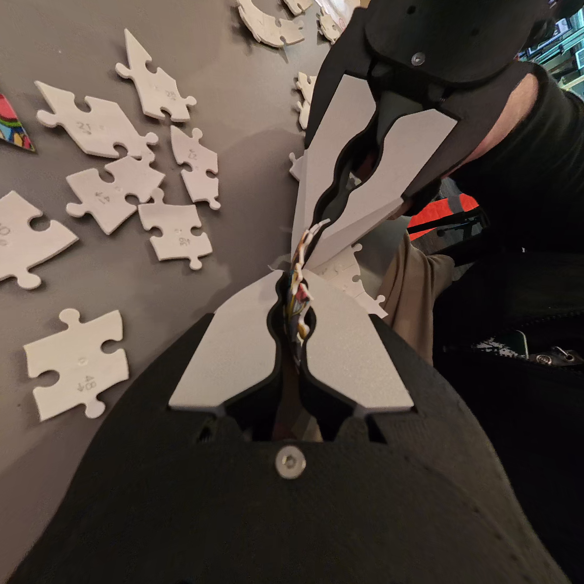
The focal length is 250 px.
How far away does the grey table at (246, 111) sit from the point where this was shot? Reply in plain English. Looks like 167 mm.
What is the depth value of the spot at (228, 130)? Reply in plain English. Looks like 155 mm.
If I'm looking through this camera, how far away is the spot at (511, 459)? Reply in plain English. Roughly 200 mm.
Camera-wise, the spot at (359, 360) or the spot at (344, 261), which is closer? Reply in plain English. The closer one is the spot at (359, 360).
